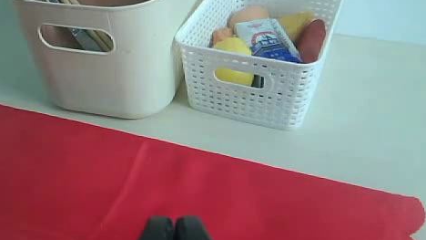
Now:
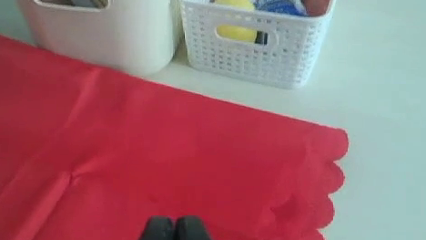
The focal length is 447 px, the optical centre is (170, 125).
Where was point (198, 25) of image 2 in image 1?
[198, 67]
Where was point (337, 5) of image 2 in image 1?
[329, 50]
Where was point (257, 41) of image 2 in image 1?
[253, 84]
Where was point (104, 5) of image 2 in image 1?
[110, 49]
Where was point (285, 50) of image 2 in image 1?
[280, 93]
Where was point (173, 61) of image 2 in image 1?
[174, 101]
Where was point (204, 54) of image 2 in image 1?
[203, 94]
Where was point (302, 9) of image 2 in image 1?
[296, 54]
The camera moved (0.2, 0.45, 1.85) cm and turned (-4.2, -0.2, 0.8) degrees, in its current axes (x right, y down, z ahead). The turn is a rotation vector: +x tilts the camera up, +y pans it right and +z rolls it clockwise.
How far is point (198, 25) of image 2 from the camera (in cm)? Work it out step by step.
In image 1: (198, 67)
Lens distortion: small
Corrected for the turn = (198, 67) rotated by (4.2, 0.2, -0.8) degrees = (199, 33)
Shift in y = 33 - 25 = 8 px, too small to triangulate
Depth ≈ 43.7 cm
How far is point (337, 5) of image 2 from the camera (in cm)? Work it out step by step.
In image 1: (329, 50)
Lens distortion: small
Corrected for the turn = (329, 50) rotated by (4.2, 0.2, -0.8) degrees = (332, 13)
Shift in y = 13 - 5 = 8 px, too small to triangulate
Depth ≈ 54.8 cm
